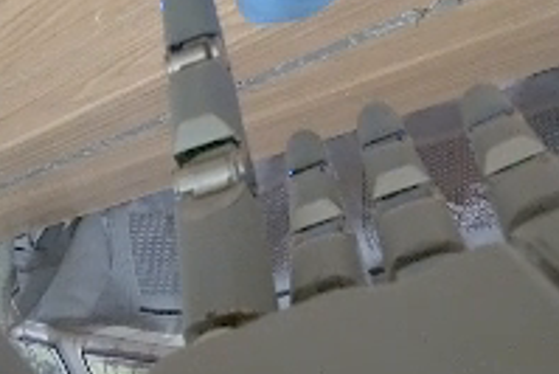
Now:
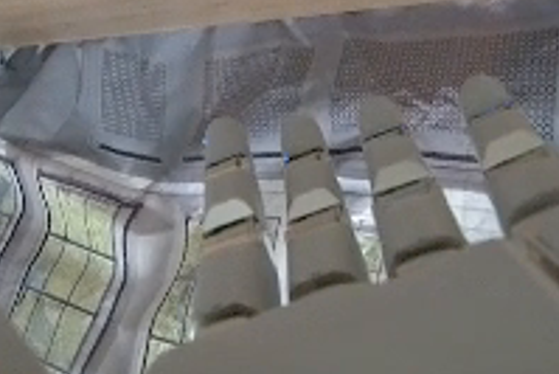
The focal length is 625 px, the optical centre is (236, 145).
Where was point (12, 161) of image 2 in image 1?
[54, 344]
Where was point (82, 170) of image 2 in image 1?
[127, 338]
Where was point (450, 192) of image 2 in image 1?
hidden
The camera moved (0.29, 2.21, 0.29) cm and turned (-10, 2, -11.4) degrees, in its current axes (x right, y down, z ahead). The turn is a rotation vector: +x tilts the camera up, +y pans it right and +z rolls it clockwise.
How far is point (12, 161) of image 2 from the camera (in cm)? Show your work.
In image 1: (54, 344)
Lens distortion: small, but non-square pixels can throw off triangulation
Depth ≈ 93.4 cm
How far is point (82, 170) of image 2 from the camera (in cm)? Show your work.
In image 1: (127, 338)
Lens distortion: small, but non-square pixels can throw off triangulation
Depth ≈ 86.9 cm
